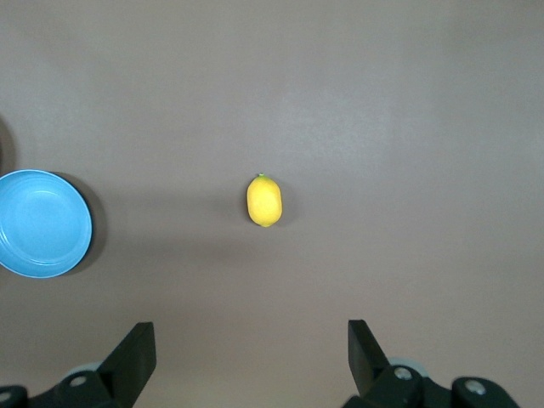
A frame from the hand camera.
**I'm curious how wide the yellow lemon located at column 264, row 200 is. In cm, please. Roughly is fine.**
Approximately 6 cm.

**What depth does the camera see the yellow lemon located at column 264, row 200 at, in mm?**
Approximately 551 mm.

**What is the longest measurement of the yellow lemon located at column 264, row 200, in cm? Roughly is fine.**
Approximately 9 cm.

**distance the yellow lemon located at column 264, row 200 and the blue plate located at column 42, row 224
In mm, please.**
Approximately 420 mm.

